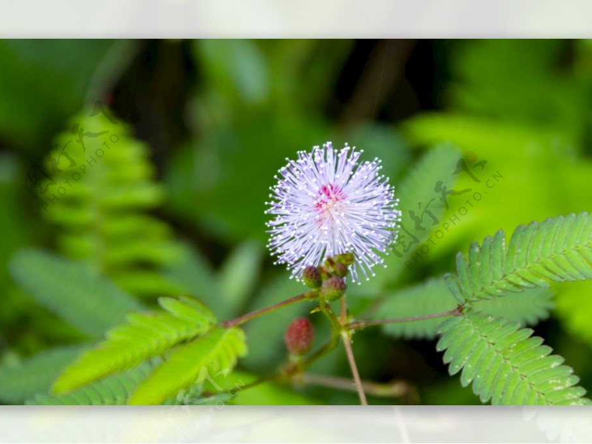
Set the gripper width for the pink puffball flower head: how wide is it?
Approx. 0.8 inches
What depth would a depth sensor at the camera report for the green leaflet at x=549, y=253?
Approx. 6.2 inches
